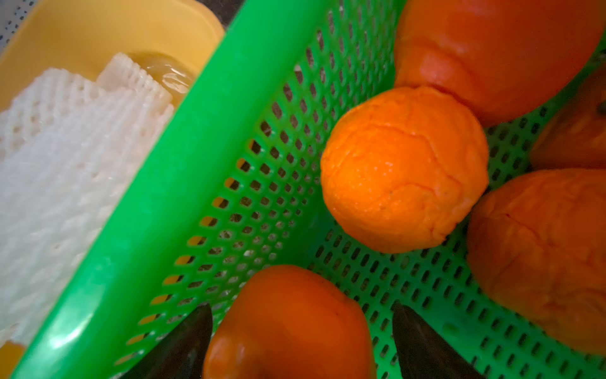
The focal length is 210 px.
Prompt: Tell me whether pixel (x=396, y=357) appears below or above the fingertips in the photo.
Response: below

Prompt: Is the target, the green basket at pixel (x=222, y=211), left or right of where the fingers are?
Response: left

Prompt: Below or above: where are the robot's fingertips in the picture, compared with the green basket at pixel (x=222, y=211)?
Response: below

